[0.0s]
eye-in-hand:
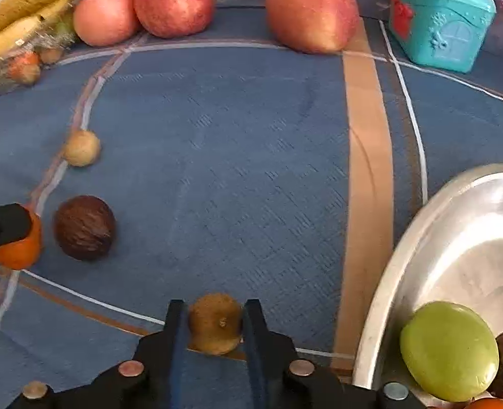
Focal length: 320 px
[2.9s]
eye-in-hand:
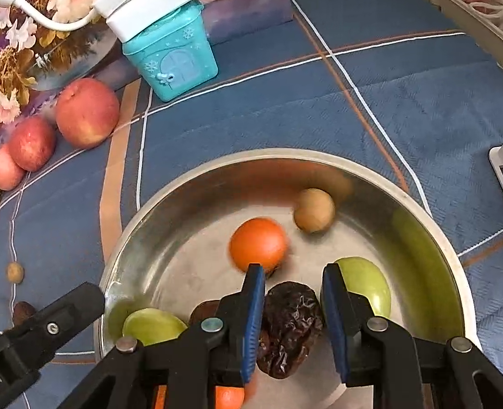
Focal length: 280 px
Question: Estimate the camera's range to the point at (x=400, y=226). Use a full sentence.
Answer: The photo places the point at (x=400, y=226) at a depth of 14.3cm.

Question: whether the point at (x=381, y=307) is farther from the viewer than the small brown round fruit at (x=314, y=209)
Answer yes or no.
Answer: no

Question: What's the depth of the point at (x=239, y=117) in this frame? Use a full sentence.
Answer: The point at (x=239, y=117) appears at a camera distance of 23.2cm.

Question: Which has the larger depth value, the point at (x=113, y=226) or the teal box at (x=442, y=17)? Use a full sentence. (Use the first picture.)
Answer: Looking at the point at (x=113, y=226) and the teal box at (x=442, y=17), the one further back is the teal box at (x=442, y=17).

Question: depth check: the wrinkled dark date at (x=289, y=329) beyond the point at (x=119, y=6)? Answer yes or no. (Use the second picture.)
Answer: no

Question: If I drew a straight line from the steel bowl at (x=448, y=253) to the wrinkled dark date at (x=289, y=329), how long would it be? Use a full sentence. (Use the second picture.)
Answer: The segment joining the steel bowl at (x=448, y=253) and the wrinkled dark date at (x=289, y=329) has a length of 9.3cm.

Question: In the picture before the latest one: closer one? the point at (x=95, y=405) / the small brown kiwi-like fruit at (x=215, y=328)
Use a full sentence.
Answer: From the camera's viewpoint, the closer of the point at (x=95, y=405) and the small brown kiwi-like fruit at (x=215, y=328) is the point at (x=95, y=405).

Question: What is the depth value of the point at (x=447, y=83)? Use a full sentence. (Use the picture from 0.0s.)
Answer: The z-distance from the camera to the point at (x=447, y=83) is 21.0cm.

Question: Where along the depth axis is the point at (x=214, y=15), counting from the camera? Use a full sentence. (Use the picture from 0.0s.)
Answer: The distance between the camera and the point at (x=214, y=15) comes out to 28.2cm.

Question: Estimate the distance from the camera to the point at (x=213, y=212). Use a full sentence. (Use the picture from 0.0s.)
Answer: The distance between the camera and the point at (x=213, y=212) comes out to 16.4cm.

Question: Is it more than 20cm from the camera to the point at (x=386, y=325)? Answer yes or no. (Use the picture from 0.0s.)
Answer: no

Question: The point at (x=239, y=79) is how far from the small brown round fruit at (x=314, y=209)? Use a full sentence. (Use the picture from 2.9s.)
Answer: distance from the small brown round fruit at (x=314, y=209) to the point at (x=239, y=79) is roughly 16.7cm

